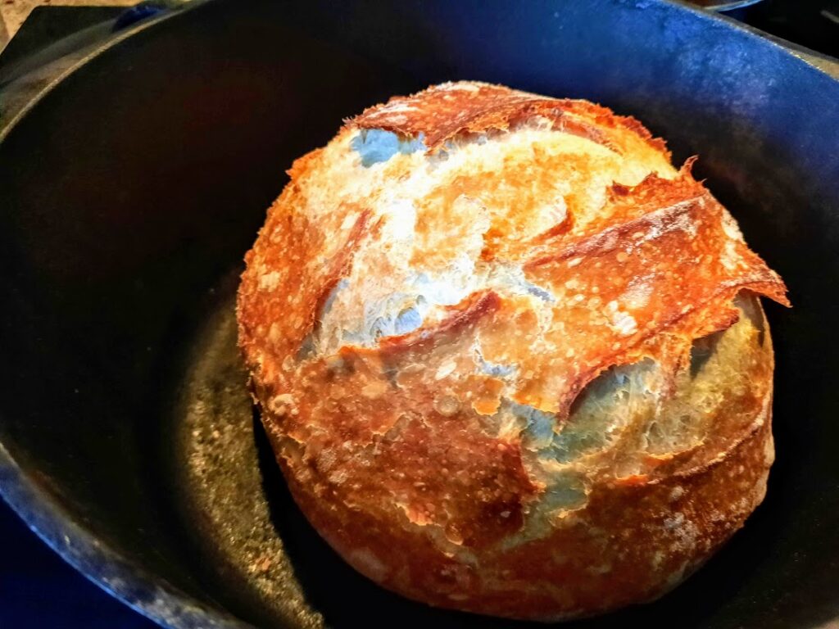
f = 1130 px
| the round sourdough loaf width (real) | 200 millimeters |
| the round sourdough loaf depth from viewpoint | 387 millimeters |
